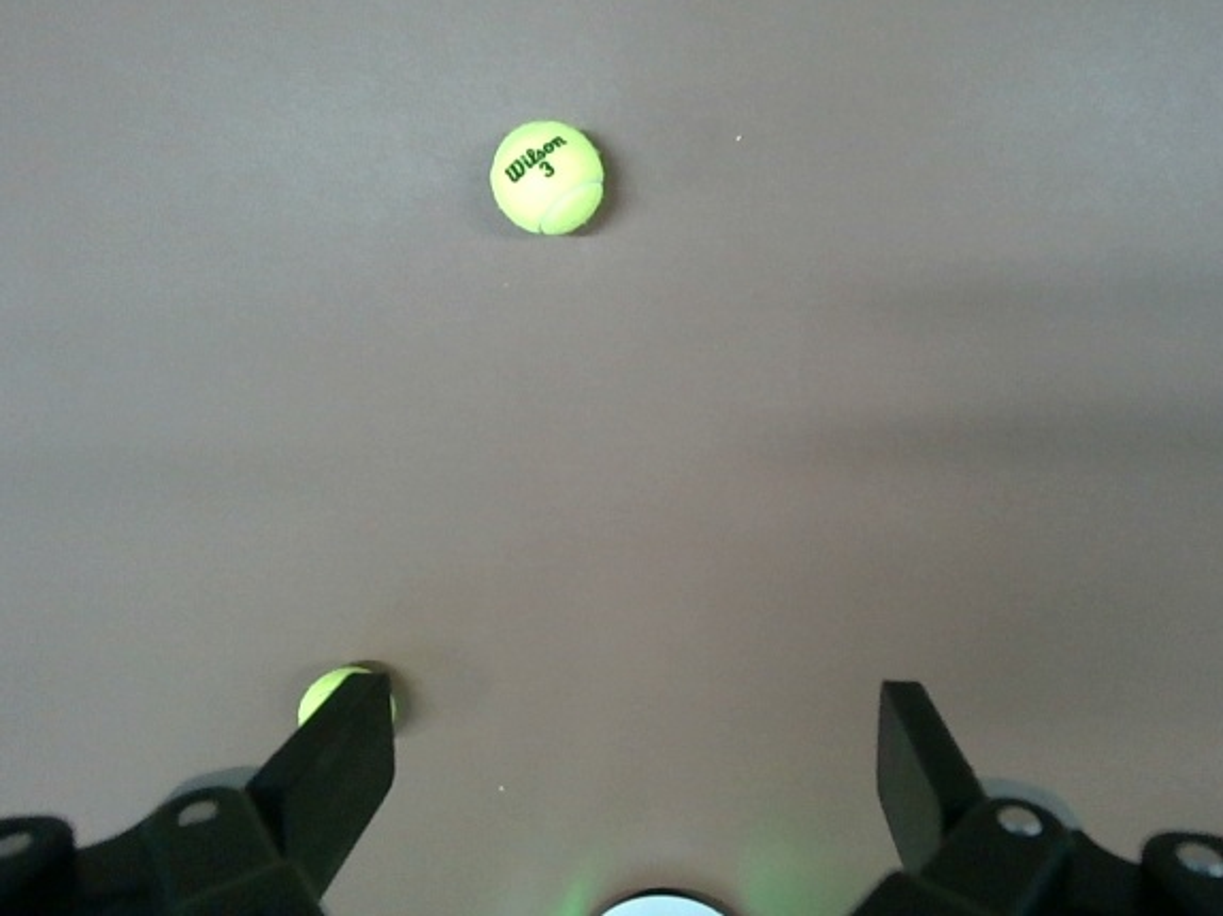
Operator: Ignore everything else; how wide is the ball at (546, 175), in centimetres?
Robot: The ball at (546, 175): about 6.6 centimetres.
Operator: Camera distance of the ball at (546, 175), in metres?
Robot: It's about 0.485 metres away.
